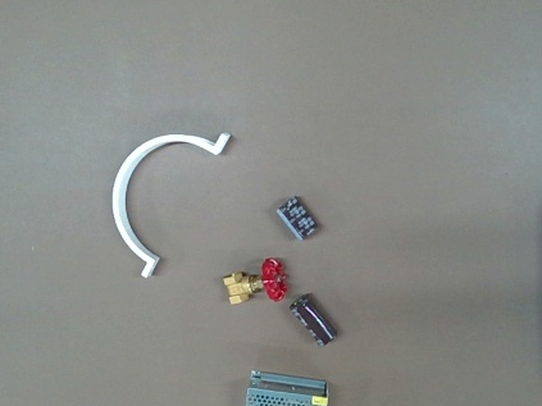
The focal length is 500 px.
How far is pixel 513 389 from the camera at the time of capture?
0.603m

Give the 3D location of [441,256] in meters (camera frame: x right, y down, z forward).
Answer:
(0.209, 0.066, 0.601)

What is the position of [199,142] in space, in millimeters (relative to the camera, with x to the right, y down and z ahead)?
(-84, -69, 592)

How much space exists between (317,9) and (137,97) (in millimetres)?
236

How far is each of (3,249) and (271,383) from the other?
15.11 inches

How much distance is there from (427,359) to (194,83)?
1.462 feet

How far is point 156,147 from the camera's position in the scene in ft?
2.024

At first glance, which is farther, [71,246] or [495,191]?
[71,246]

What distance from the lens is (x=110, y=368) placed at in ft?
2.089

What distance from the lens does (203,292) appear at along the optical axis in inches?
24.54

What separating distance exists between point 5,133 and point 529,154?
2.092ft

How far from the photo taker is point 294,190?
23.97 inches

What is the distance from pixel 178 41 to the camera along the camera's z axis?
1.998ft

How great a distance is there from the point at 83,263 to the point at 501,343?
0.538 meters

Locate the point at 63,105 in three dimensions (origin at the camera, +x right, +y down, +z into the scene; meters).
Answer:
(-0.253, -0.118, 0.622)

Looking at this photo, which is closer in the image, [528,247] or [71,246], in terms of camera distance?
[528,247]

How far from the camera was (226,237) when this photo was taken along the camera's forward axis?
0.617m

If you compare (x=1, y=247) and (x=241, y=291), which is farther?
(x=1, y=247)

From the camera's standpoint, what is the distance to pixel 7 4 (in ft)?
2.036

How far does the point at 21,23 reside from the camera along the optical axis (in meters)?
0.621

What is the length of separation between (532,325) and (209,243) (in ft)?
1.360
